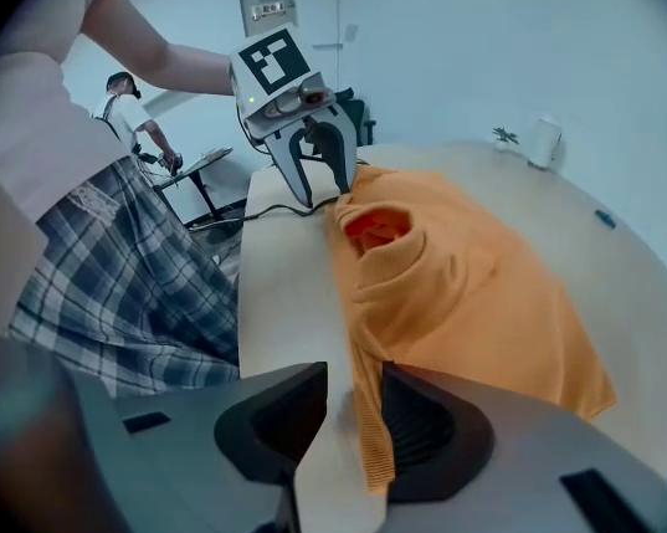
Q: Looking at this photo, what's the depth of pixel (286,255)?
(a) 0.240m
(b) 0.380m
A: a
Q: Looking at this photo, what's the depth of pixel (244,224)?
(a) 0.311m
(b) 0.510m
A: a
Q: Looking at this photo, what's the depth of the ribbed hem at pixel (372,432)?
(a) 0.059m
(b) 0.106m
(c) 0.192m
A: b
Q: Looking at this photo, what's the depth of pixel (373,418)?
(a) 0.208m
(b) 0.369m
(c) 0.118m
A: c
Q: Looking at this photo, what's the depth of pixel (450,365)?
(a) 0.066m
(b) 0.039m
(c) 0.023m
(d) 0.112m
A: d
